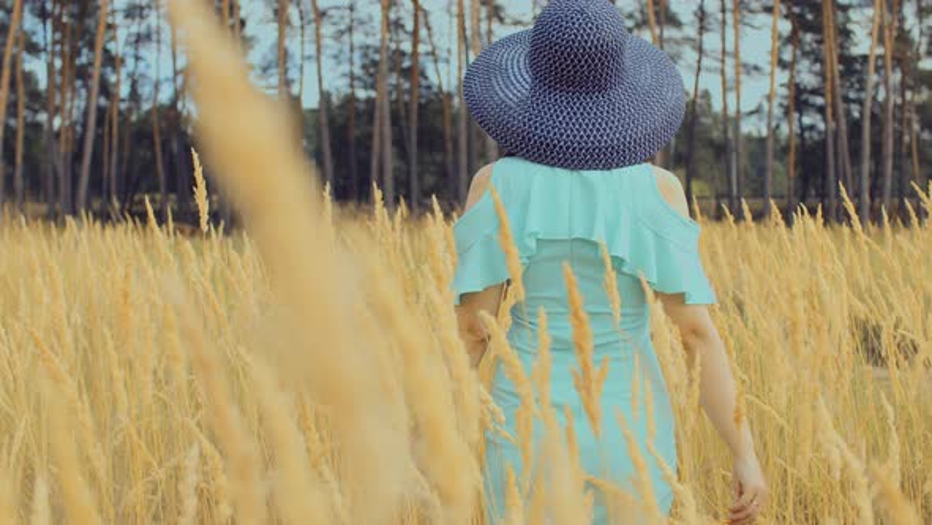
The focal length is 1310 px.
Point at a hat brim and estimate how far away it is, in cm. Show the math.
Pixel: (575, 113)
Opposite edges: (465, 98), (681, 116)
Size in pixels = sqrt((681 - 465)^2 + (116 - 98)^2) = 217 px
True size: about 40.0 cm
Distance from the camera = focal length * true size / size in pixels = 1310 * 40.0 / 217 = 241.5 cm
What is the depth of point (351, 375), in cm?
110.7
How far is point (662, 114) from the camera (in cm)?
243.5
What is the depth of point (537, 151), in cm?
238.5
